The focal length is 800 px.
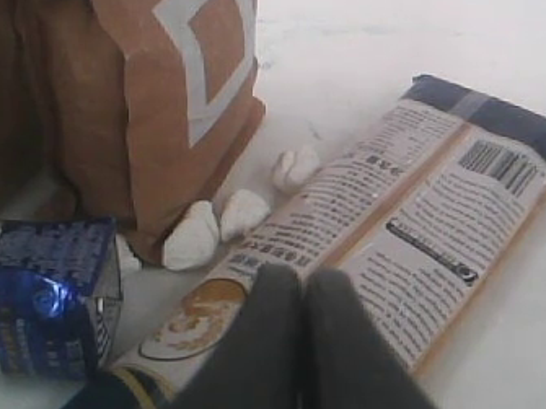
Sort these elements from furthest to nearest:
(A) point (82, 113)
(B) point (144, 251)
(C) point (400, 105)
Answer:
1. (C) point (400, 105)
2. (B) point (144, 251)
3. (A) point (82, 113)

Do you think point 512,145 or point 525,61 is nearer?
point 512,145

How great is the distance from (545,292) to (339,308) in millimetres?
268

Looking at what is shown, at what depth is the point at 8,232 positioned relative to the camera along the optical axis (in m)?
0.30

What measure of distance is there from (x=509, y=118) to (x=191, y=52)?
0.18 meters

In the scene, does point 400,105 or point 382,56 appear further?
point 382,56

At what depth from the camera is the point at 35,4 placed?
283mm

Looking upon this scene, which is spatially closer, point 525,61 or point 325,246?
point 325,246

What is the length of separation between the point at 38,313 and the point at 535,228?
225 millimetres

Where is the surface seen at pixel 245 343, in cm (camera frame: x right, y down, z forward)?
(-0.3, 1.6, 9.5)

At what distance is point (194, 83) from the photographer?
0.32 m

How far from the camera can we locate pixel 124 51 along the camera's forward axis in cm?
27.9

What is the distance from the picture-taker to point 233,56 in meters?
0.36

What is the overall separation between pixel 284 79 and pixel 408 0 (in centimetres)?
13.2

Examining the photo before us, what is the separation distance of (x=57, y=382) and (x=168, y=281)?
2.40 inches

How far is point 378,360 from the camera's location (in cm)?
9.2

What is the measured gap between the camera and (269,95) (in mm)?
454

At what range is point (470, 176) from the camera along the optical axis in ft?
1.21

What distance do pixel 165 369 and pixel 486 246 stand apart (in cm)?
14.6

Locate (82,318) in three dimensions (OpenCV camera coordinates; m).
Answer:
(-0.064, 0.038, 0.282)

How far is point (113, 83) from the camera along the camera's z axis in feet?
0.95

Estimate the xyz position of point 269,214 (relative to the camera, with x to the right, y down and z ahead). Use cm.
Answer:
(-0.1, 0.4, 36.8)

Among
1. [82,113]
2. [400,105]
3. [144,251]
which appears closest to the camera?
[82,113]
